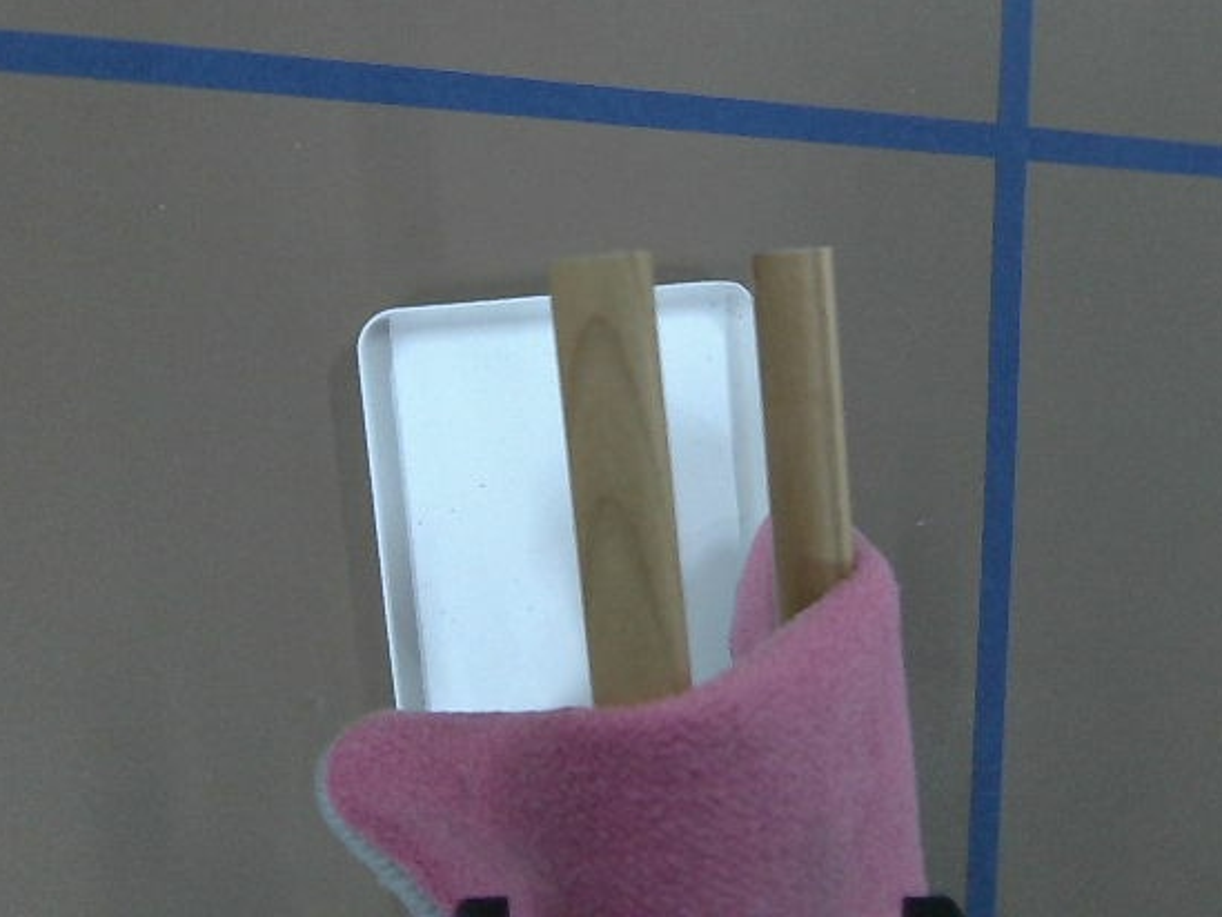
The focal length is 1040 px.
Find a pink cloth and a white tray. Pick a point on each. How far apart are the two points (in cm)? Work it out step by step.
Pink cloth: pixel (755, 793), depth ~ 13.8 cm
White tray: pixel (459, 377), depth ~ 26.7 cm
Difference across the image ~ 8.3 cm
Depth difference = 26.7 - 13.8 = 12.9 cm
Distance = sqrt(difference across the image**2 + depth difference**2) = sqrt(8.3**2 + 12.9**2) = 15.3 cm
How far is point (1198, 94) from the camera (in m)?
0.318
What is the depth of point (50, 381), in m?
0.246
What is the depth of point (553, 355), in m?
0.272
